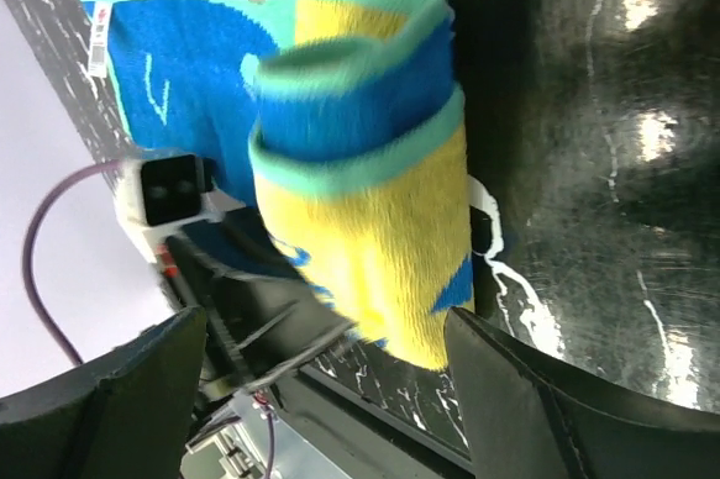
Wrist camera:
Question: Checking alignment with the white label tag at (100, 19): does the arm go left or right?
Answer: left

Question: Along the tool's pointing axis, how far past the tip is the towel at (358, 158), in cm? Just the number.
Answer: 2.8

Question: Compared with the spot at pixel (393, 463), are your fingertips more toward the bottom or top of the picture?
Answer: top

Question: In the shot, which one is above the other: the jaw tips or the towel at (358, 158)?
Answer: the towel at (358, 158)

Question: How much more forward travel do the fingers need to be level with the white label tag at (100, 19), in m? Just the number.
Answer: 0.270

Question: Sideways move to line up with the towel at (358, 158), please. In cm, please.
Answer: right 1.0

